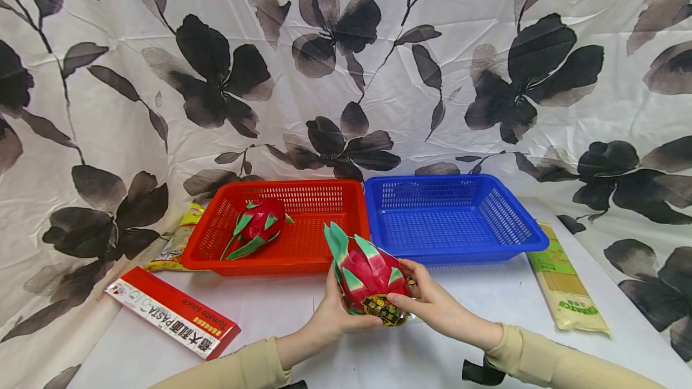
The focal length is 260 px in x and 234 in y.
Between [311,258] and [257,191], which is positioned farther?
[257,191]

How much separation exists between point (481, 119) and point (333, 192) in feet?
1.287

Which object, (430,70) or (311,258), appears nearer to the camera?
(430,70)

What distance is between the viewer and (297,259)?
589 mm

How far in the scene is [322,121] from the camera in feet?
1.979

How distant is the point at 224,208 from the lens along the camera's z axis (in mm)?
624

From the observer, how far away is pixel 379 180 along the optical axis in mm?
687

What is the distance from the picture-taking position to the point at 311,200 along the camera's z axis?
2.275 feet

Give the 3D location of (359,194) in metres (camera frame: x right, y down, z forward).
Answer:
(0.010, 0.003, 0.623)

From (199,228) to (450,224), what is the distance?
58.8 cm

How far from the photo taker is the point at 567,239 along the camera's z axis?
671 millimetres

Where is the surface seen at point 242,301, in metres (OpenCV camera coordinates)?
(-0.224, 0.239, 0.523)

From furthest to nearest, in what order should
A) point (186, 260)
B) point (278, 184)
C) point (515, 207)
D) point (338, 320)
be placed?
point (278, 184)
point (515, 207)
point (186, 260)
point (338, 320)

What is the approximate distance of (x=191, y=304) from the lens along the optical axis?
485mm

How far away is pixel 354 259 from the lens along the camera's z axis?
0.388 m

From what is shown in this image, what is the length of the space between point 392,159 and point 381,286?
1.223ft

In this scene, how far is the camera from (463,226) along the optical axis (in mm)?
682

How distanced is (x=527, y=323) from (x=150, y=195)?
0.801 m

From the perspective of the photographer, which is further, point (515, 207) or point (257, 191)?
point (257, 191)

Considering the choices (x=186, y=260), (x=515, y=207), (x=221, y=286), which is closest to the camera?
(x=186, y=260)

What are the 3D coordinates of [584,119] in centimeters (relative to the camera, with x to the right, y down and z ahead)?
(44.9, -16.0, 51.6)

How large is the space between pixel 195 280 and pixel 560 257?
795mm

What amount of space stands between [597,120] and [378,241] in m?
0.487
